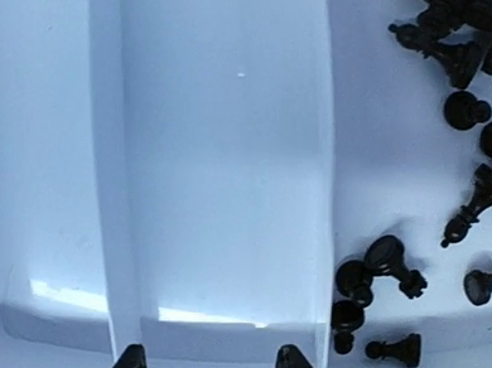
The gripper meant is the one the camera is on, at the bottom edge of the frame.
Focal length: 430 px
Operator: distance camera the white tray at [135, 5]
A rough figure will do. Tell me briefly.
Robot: 0.17 m, roughly.
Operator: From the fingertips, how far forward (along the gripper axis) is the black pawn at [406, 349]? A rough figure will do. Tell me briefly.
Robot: 0.04 m in the pointing direction.
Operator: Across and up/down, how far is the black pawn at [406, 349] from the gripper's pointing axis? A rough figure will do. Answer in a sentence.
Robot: Move 0.08 m right and 0.06 m down.
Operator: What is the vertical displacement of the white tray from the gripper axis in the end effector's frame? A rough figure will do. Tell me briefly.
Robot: Around 0.07 m up, I think.
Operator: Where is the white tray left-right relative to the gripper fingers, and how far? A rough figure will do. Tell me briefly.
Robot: Something like 0.03 m left.
